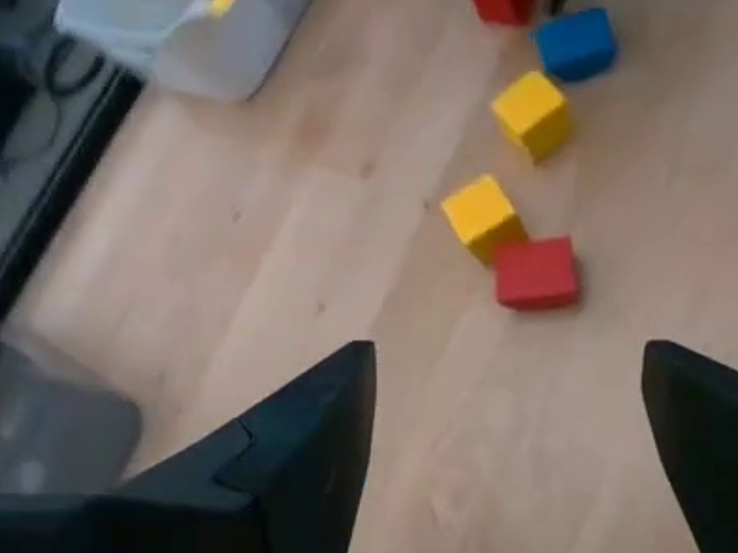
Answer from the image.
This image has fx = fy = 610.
Which one is farther, camera-wise: pixel (578, 435) or pixel (8, 548)? pixel (578, 435)
Is distance camera to pixel (407, 102) smaller than 80 cm? yep
Who's closer to the camera, pixel (528, 533) or pixel (356, 128)? pixel (528, 533)
Given pixel (44, 202) and pixel (360, 78), return the one farther from the camera. pixel (44, 202)
Please compute the straight-line distance between pixel (360, 78) and pixel (44, 202). Answer in cm. Just the number. 27.2
